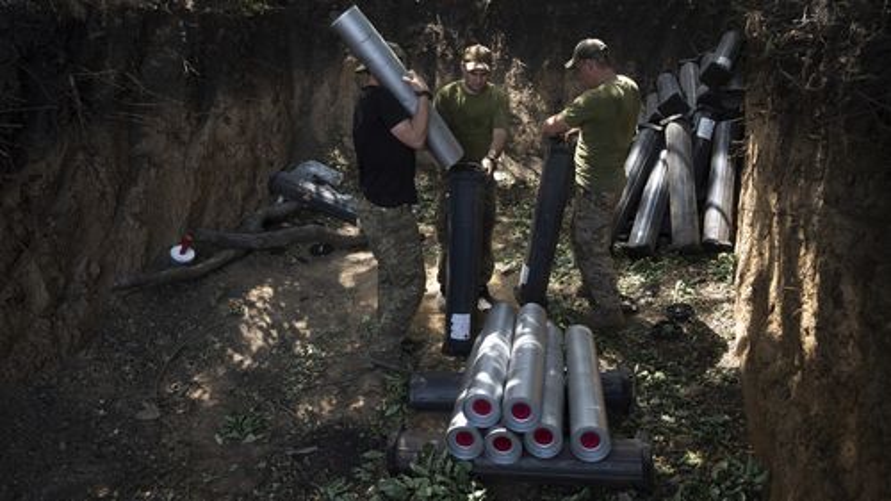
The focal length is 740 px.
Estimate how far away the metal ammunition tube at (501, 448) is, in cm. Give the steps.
Opposite edges: (502, 426), (502, 464)
True size ≈ 25.4 cm
Size in pixels = 464 - 426 = 38 px
Distance from the camera = focal length * true size / size in pixels = 740 * 25.4 / 38 = 494.6 cm
